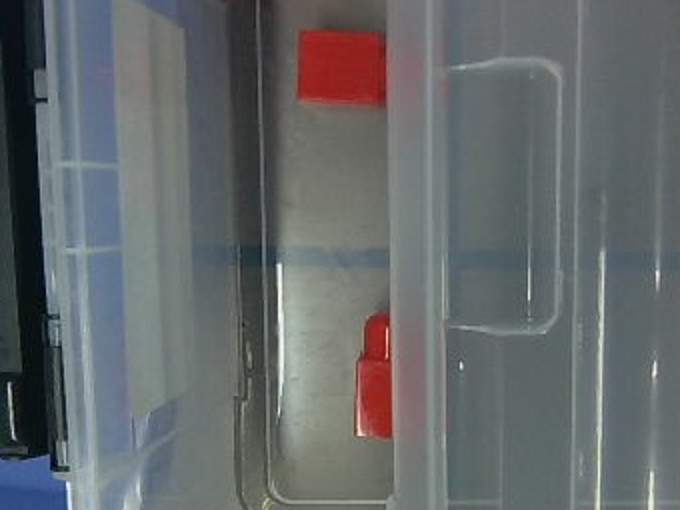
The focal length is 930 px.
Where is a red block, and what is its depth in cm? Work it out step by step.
Location: (339, 63)
Edge pixels: (340, 102), (343, 32)
Size in pixels = sqrt((343 - 340)**2 + (102 - 32)**2) = 70 px
Physical size ~ 3.0 cm
Distance from the camera = focal length * physical size / size in pixels = 930 * 3.0 / 70 = 39.9 cm
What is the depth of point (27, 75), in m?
0.300
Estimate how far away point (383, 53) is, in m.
0.410
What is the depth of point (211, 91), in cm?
41.8
